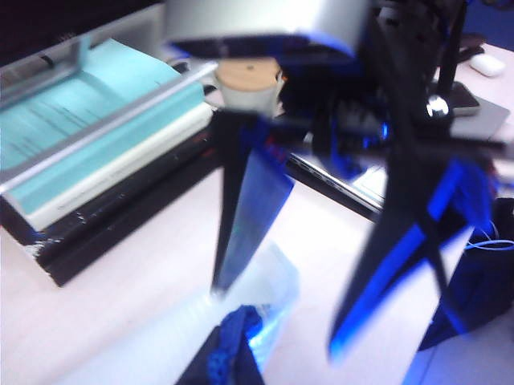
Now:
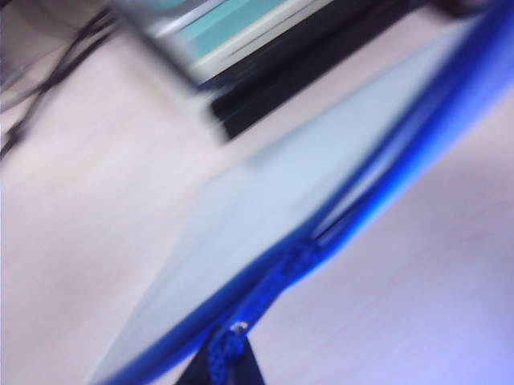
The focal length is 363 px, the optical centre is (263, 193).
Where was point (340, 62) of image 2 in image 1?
[170, 203]
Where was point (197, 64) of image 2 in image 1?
[22, 222]
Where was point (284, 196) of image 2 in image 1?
[112, 336]
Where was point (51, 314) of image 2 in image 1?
out of view
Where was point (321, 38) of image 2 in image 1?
[148, 187]
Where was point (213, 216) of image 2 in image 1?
[38, 369]
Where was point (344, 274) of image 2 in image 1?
out of view
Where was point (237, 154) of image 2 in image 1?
[68, 299]
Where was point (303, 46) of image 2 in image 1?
[132, 195]
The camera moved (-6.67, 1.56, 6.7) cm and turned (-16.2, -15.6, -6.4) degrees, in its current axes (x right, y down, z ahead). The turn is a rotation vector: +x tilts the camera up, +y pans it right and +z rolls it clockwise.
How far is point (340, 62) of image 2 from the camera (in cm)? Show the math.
Match in image 1: (170, 203)
Lens distortion: small
Without the rotation = (170, 203) rotated by (16.2, 15.6, 6.4) degrees = (275, 94)
Disparity in x = 275 - 340 = -65 px
Pixels from centre = 275 - 263 = 12 px
Depth = (focal length × move right - pixels from centre × move ahead) / disparity = (363 × (-6.67) - 12 × 6.7) / (-65) = (-2421.21 - 80.4) / (-65) = -2501.61 / (-65) = 38.5 cm
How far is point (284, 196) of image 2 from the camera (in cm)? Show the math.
Match in image 1: (112, 336)
Lens distortion: small
Without the rotation = (112, 336) rotated by (16.2, 15.6, 6.4) degrees = (217, 210)
Disparity in x = 217 - 284 = -67 px
Pixels from centre = 217 - 263 = -46 px
Depth = (focal length × move right - pixels from centre × move ahead) / disparity = (363 × (-6.67) - (-46) × 6.7) / (-67) = (-2421.21 - (-308.2)) / (-67) = -2113.01 / (-67) = 31.5 cm
